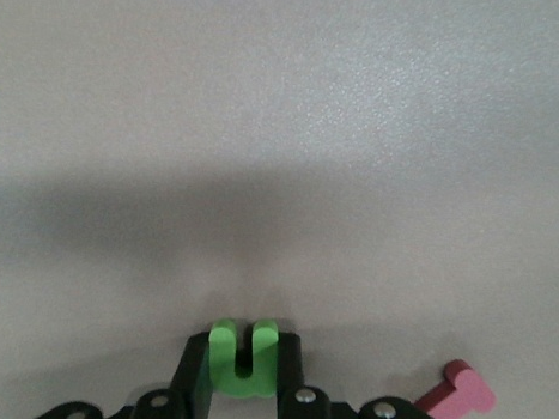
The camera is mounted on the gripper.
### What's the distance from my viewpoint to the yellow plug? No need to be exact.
can't see any yellow plug

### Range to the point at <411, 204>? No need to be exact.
15 cm

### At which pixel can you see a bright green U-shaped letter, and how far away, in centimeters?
<241, 384>, 15 cm

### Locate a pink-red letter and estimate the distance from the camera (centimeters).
<457, 392>, 15 cm

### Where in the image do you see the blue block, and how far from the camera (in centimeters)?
no blue block in view

